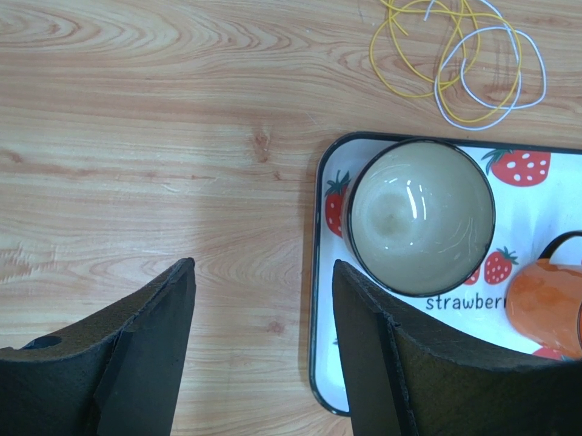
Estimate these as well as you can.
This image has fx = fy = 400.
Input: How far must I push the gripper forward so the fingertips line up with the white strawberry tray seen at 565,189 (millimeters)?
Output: 213 millimeters from the fingertips.
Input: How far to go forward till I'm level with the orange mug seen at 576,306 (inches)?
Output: Close to 3.0 inches.
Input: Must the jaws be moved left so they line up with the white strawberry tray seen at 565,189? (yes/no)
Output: No
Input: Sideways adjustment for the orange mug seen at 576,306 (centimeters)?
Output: Roughly 26.1 centimeters to the right for the orange mug seen at 576,306.
